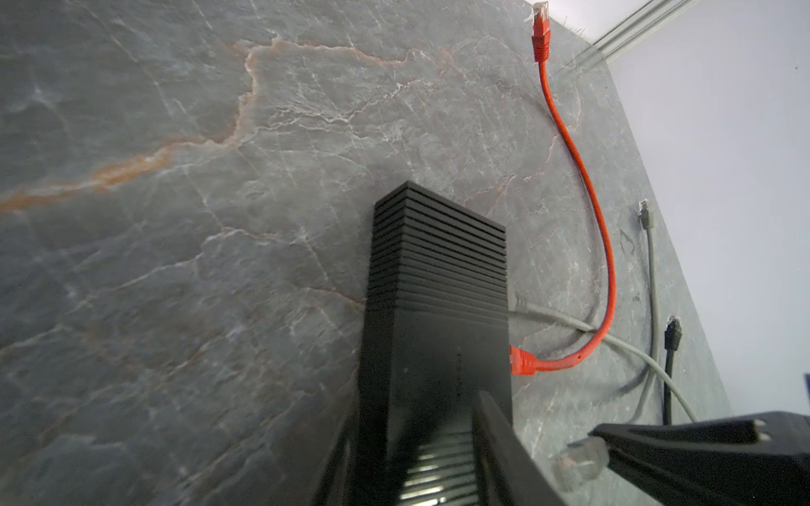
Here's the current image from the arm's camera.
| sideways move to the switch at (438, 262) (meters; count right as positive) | 0.013 |
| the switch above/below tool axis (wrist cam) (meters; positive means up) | 0.030 |
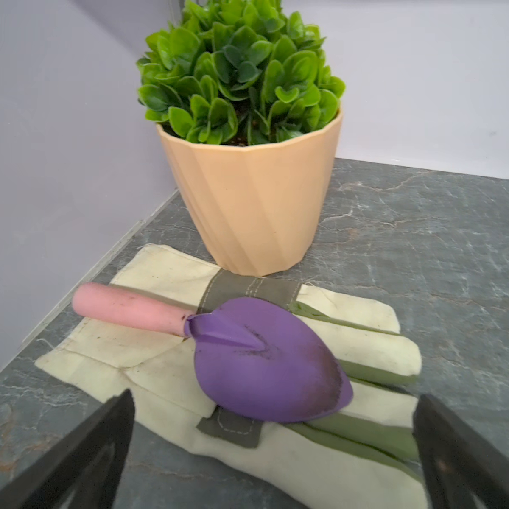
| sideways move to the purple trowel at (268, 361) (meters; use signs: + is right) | 0.003 |
